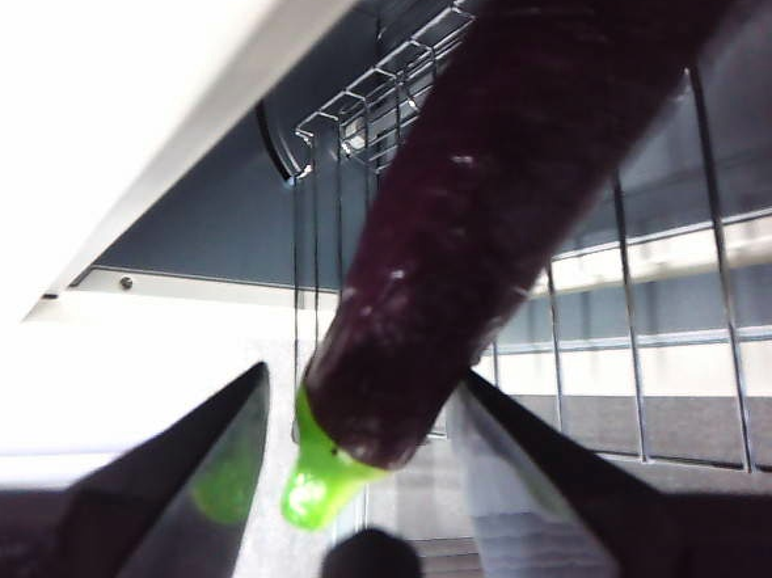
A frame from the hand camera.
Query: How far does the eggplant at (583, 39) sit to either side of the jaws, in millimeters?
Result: Should be 35 mm right.
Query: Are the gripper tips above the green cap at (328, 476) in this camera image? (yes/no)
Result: Yes.
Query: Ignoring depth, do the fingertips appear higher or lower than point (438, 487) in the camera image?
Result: The fingertips are higher in the camera image.
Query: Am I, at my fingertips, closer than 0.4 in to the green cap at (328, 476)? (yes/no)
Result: No
